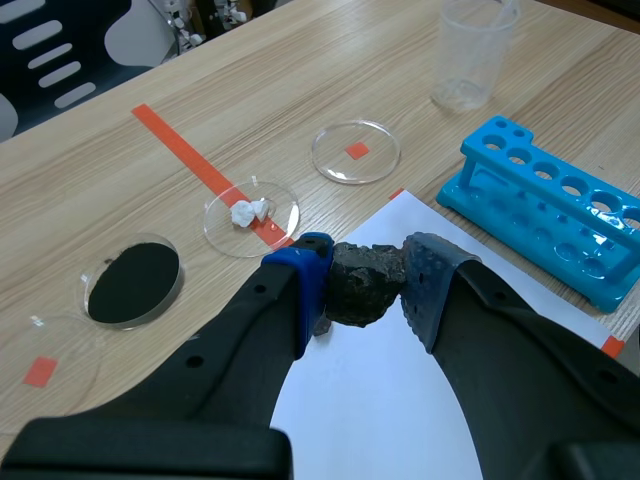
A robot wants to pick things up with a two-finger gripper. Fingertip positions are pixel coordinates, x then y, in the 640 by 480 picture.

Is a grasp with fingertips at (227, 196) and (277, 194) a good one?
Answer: No

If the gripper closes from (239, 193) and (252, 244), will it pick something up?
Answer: Yes

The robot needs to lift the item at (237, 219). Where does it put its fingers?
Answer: [[251, 198], [251, 238]]

